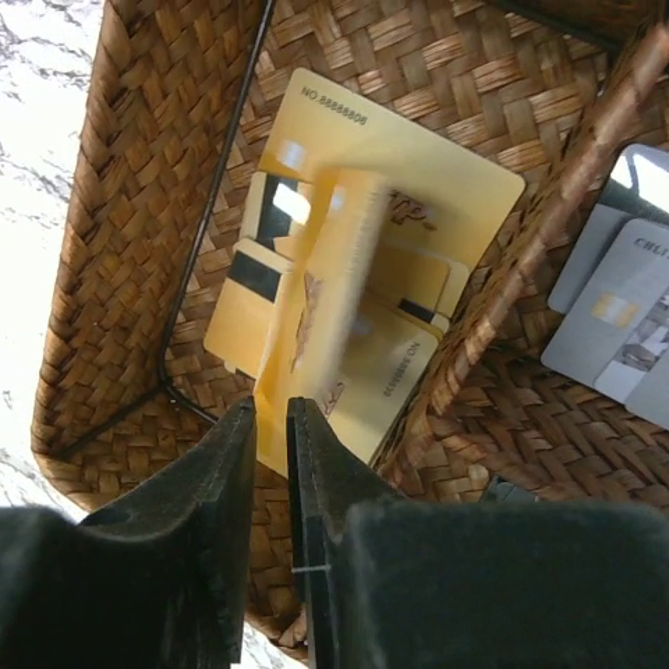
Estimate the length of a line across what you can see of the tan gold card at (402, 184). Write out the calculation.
Real span ≈ 8.5 cm
Edge pixels: (275, 120), (496, 231)
Span in pixels = √((496 - 275)² + (231 - 120)²) = 247 px
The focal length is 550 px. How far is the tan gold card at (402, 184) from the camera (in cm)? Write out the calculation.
Depth = focal length · real span / span in pixels = 550 · 8.5 / 247 = 18.9 cm
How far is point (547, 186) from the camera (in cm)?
13.9
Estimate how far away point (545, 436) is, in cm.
14.1
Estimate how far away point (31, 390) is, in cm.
29.5
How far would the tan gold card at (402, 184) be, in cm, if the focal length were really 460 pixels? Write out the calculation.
Depth = focal length · real span / span in pixels = 460 · 8.5 / 247 = 15.8 cm
